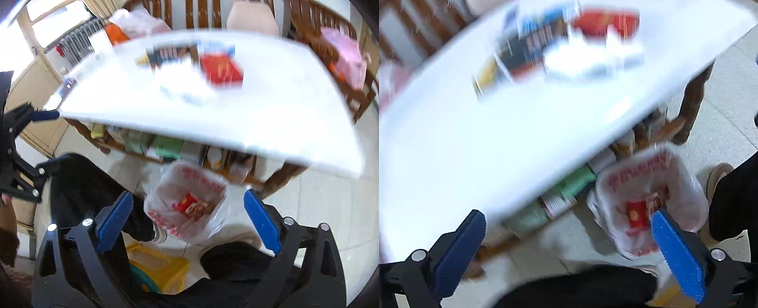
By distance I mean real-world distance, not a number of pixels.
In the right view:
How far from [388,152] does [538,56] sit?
370mm

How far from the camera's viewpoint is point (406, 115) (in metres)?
0.36

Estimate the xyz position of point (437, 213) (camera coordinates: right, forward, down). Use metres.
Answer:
(-0.171, 0.229, 0.077)

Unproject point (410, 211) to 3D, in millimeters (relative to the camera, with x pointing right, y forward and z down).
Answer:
(-239, 245, 89)

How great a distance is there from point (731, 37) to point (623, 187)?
0.46 meters

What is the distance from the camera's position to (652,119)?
0.51m

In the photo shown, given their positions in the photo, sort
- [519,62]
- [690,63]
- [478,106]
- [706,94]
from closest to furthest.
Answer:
[690,63] → [519,62] → [478,106] → [706,94]

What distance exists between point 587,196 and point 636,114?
0.35 meters

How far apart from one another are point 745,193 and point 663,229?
1.440 feet

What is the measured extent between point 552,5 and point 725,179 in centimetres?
62.1

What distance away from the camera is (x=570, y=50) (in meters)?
0.23

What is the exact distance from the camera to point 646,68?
0.737ft

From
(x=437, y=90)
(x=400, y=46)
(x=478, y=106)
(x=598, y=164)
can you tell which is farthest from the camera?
(x=400, y=46)

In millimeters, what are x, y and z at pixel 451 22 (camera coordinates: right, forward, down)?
(-701, 939, -789)

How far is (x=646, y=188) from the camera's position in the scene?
1.983 feet

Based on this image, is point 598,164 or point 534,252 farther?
point 534,252

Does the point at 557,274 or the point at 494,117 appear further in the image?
the point at 557,274

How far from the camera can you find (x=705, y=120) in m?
0.69

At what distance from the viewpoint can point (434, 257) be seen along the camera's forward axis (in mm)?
65

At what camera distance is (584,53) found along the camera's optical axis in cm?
21.7

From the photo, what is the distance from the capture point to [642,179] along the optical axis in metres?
0.58

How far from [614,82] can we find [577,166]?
10.5 cm
